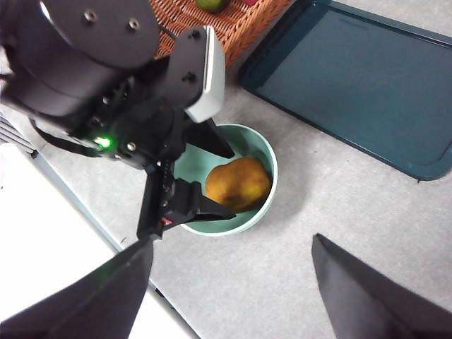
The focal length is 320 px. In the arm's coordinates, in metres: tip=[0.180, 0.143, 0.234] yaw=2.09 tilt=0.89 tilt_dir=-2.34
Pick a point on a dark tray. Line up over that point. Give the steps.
Dark tray: at (367, 85)
Going straight down, the gripper lands at: (304, 297)
Offset right in the image ≈ 0.094 m
Offset up in the image ≈ 0.221 m
Image right, in the arm's axes = (cos(yaw), sin(yaw)) = (cos(2.09), sin(2.09)) = (-0.496, 0.868)
Image up, in the arm's axes = (-sin(yaw), cos(yaw)) = (-0.868, -0.496)
Move = offset right * image right + offset up * image up = 0.094 * (-0.496, 0.868) + 0.221 * (-0.868, -0.496) = (-0.238, -0.028) m
Target = tip + move = (0.180, 0.143) + (-0.238, -0.028) = (-0.058, 0.115) m
Length of the move = sqrt((-0.238)^2 + (-0.028)^2) = 0.240 m
Already lined up (within 0.02 m)? 0.240 >= 0.02, so no
